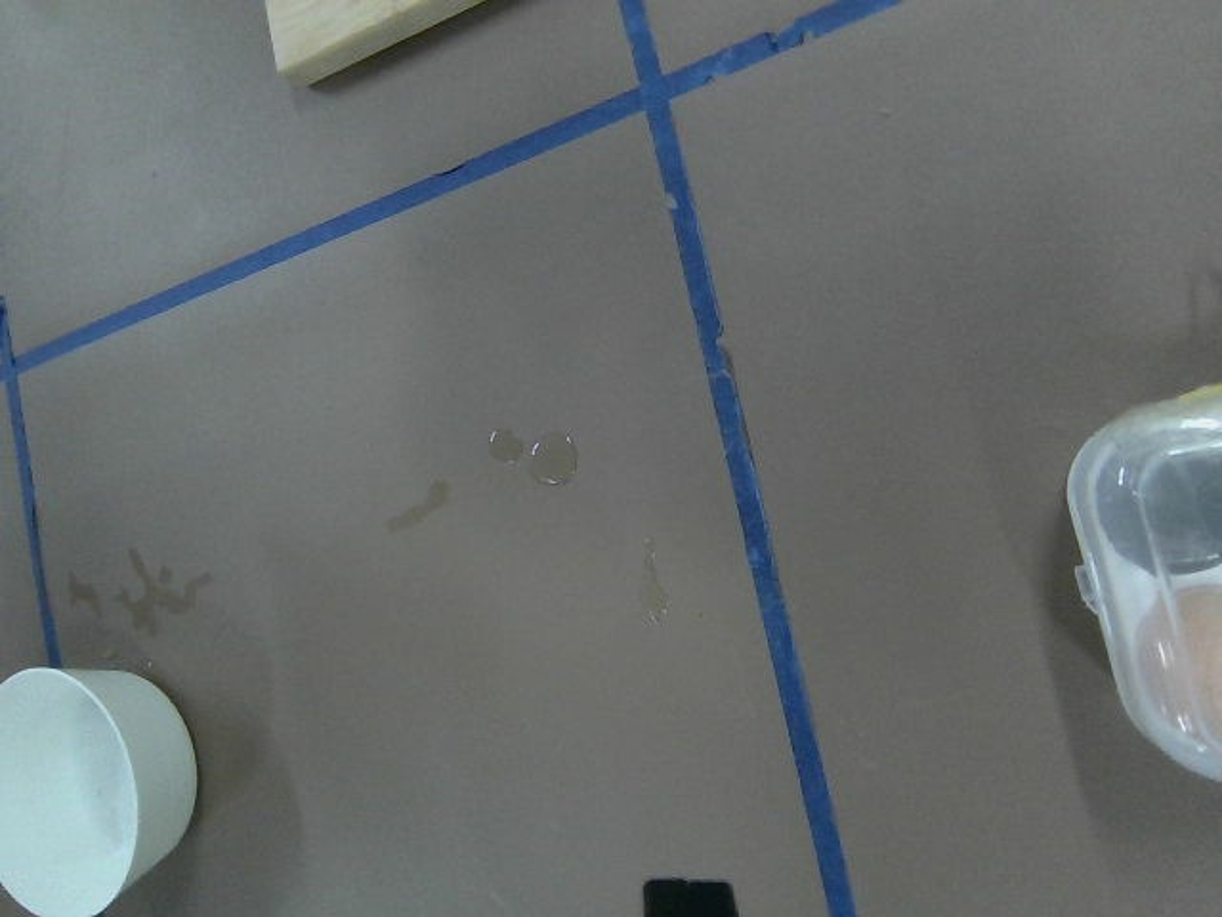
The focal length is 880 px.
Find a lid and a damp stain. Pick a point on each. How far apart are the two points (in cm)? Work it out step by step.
Lid: at (1148, 472), depth: about 27.7 cm
Damp stain: at (440, 491), depth: about 39.4 cm
Offset in the image plane: about 24.6 cm
Depth offset = 39.4 - 27.7 = 11.7 cm
Total distance = sqrt(offset in the image plane^2 + depth offset^2) = sqrt(24.6^2 + 11.7^2) = 27.2 cm
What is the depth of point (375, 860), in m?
0.408
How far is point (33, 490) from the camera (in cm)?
49.8
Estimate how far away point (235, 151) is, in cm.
43.9
